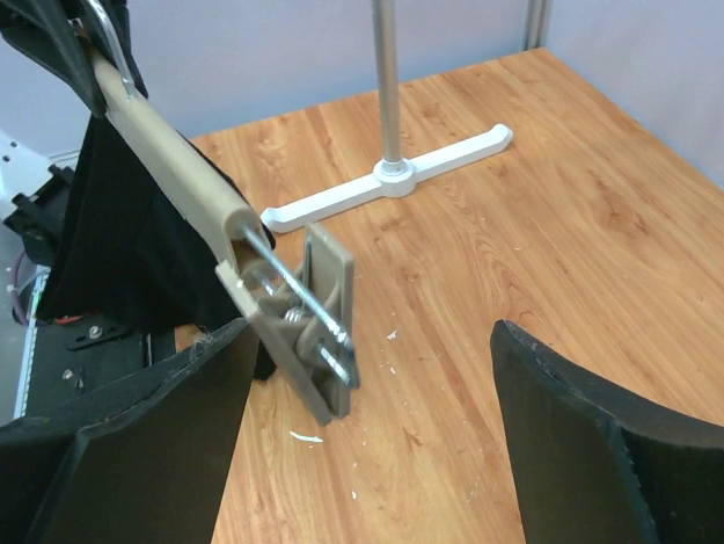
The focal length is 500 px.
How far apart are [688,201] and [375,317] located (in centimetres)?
43.1

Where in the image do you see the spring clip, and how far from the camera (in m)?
[317,316], 0.123 m

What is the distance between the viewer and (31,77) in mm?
731

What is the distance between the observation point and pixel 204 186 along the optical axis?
14.1 centimetres

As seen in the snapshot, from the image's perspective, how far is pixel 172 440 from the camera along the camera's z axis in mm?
95

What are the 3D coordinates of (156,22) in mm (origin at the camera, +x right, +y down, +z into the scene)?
(-291, -354, 719)

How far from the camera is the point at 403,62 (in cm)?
86.9

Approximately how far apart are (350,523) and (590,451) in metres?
0.396

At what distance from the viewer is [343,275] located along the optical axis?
4.88 inches

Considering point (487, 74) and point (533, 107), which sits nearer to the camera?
point (533, 107)

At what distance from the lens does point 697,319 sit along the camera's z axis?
0.501 m

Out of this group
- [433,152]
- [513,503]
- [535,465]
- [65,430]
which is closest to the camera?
[65,430]

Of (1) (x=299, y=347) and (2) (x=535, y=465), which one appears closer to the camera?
(2) (x=535, y=465)

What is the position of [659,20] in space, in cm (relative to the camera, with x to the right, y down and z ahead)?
(40.0, -33.8, 63.5)

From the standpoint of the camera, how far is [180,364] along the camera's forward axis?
0.107 meters

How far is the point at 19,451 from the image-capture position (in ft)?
0.191

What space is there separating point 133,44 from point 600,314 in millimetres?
724

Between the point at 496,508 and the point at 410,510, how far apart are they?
72mm
